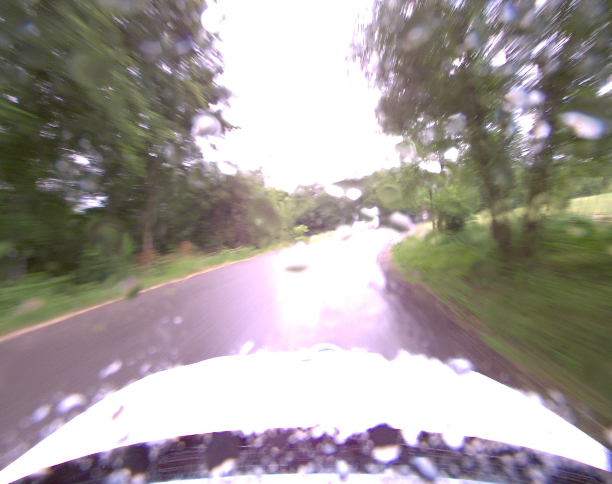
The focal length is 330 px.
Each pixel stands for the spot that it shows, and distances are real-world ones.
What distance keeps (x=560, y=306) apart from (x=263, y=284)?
243 inches

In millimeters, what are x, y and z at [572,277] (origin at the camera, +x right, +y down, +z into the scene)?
(4799, 623, 5943)

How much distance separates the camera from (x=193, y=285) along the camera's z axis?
28.3 ft

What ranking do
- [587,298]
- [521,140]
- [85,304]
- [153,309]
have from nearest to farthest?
[587,298], [153,309], [85,304], [521,140]

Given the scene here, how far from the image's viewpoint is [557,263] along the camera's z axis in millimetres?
7439

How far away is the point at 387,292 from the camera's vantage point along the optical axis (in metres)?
7.84

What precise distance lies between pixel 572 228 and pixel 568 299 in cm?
607

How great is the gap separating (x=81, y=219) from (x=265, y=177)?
17.1 m

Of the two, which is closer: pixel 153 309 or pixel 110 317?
pixel 110 317

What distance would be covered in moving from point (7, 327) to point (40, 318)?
67 cm

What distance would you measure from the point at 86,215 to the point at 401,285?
19640 mm

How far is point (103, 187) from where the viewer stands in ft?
48.9

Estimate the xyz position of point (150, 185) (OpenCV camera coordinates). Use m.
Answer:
(-9.42, -3.43, 19.81)

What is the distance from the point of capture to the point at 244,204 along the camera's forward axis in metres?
25.0

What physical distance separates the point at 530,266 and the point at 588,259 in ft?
5.76

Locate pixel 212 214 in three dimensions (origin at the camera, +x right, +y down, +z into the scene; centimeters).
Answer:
(-738, -220, 2596)

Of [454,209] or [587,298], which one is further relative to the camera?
[454,209]

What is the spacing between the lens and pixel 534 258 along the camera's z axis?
8.14 meters

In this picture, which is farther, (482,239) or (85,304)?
(482,239)

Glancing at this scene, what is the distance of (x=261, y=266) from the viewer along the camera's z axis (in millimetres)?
12543

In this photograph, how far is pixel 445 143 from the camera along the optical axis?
10.5 m

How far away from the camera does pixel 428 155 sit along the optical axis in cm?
1137

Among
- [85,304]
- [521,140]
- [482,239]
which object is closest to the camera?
[85,304]
